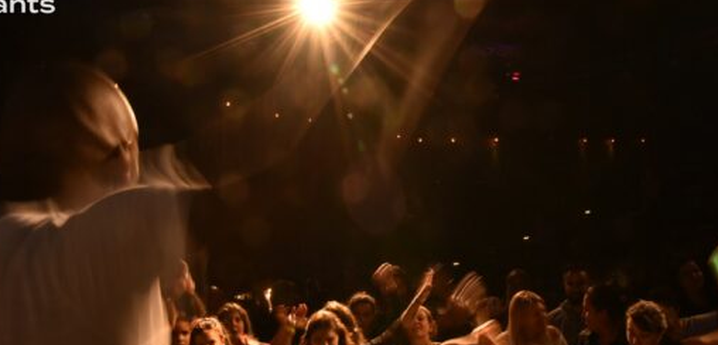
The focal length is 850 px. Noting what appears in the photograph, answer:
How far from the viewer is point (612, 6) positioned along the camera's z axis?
12.4 m

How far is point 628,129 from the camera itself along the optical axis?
16.2 metres

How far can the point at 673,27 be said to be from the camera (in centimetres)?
1325

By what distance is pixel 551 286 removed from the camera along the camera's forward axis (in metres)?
13.0

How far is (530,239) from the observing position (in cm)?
1501

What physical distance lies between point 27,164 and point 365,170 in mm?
15154

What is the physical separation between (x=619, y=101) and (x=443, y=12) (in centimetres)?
1559

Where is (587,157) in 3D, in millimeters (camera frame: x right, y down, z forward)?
(4408, -286, 16387)

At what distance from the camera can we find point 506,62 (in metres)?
15.0

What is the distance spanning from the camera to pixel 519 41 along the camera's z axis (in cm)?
1416

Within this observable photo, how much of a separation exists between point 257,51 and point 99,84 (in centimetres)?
989

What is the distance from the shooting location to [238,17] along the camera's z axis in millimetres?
10441

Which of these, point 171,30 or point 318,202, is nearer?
point 171,30

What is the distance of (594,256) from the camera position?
13942mm

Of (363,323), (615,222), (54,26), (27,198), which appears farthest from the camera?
(615,222)

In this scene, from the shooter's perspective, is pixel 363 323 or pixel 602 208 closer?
pixel 363 323

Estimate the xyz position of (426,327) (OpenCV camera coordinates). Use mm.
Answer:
(428, 986, 5390)

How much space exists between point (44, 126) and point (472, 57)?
13780 millimetres

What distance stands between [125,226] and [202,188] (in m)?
0.11

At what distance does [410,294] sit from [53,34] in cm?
537

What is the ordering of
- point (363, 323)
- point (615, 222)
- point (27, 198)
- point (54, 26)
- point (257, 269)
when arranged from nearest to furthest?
point (27, 198) → point (363, 323) → point (54, 26) → point (257, 269) → point (615, 222)

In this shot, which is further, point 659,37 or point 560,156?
point 560,156

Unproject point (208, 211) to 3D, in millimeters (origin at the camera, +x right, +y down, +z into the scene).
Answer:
(-191, 50, 1088)
